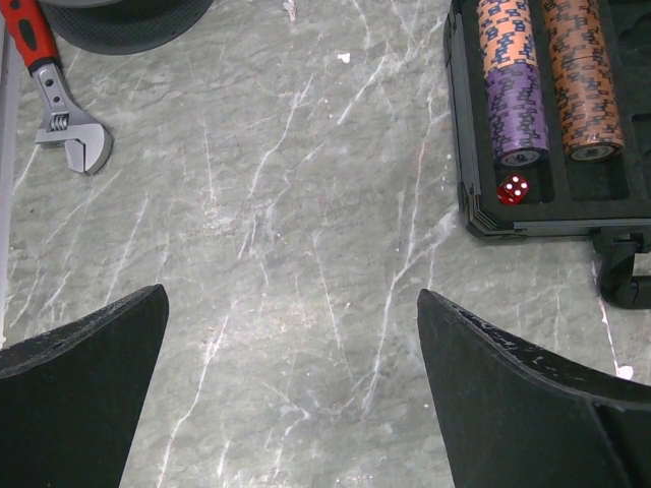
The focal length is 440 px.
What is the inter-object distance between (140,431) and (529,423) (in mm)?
350

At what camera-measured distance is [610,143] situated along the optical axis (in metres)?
0.316

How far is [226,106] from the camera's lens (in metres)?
0.408

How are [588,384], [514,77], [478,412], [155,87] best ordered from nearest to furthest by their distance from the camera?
[588,384] < [478,412] < [514,77] < [155,87]

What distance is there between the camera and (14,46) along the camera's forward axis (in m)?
0.449

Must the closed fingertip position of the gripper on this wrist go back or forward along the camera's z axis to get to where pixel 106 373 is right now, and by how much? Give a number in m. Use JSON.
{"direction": "back", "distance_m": 0.046}

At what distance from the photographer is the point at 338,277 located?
36.9 centimetres

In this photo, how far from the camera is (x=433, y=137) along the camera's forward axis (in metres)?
0.394

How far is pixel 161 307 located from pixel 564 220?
289mm

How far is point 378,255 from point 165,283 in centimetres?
18.4

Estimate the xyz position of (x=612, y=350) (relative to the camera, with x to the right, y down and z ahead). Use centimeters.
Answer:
(22.4, 8.3, 34.9)

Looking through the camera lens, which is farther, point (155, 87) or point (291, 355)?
point (155, 87)

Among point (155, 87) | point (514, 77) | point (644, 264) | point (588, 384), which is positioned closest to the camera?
point (588, 384)

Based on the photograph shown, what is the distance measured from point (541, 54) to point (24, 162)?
464 mm

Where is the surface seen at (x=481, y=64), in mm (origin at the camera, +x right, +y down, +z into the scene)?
(123, -142, 351)

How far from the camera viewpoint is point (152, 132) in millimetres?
405

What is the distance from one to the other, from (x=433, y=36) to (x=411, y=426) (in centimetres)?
34.7

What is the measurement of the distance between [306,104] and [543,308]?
269 mm

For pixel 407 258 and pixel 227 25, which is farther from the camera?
pixel 227 25

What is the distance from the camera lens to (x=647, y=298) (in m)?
0.337

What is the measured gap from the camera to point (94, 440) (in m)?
0.097

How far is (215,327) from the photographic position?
1.192 feet

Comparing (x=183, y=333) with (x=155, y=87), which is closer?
(x=183, y=333)

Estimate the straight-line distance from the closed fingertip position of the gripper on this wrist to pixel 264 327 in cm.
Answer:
22.2

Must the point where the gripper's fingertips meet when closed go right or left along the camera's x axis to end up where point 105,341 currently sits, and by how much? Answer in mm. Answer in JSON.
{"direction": "left", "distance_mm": 40}

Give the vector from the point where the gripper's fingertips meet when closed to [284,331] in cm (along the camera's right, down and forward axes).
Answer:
(-2.2, 5.4, 21.2)

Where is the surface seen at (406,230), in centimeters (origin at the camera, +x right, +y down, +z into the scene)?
(6.8, -1.2, 37.6)
